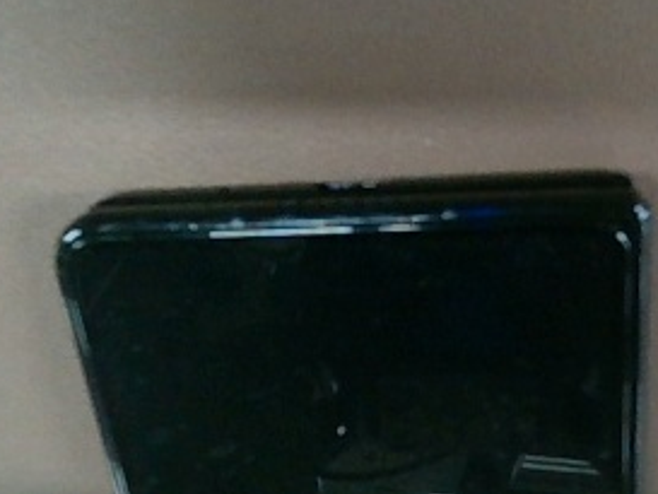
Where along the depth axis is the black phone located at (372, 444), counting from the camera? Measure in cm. Looks like 12.4 centimetres.
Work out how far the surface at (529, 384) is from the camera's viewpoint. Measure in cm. Roughly 11.6 centimetres from the viewpoint.
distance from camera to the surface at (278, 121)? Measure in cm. Roughly 11.7 centimetres from the viewpoint.
